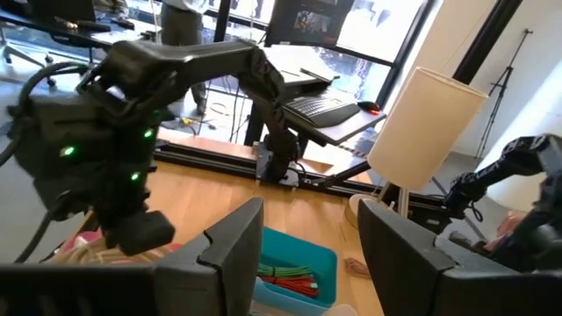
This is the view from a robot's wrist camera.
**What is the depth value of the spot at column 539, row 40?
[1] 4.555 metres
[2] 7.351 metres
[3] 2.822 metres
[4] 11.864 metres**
[3] 2.822 metres

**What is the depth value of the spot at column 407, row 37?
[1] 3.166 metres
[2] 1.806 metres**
[1] 3.166 metres

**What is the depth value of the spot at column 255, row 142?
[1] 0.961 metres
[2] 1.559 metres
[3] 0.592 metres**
[1] 0.961 metres

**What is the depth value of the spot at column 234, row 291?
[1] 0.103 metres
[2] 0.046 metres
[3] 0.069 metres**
[3] 0.069 metres

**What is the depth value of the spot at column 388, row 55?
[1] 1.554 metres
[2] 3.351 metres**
[2] 3.351 metres

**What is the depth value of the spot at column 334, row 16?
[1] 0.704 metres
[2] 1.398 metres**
[2] 1.398 metres

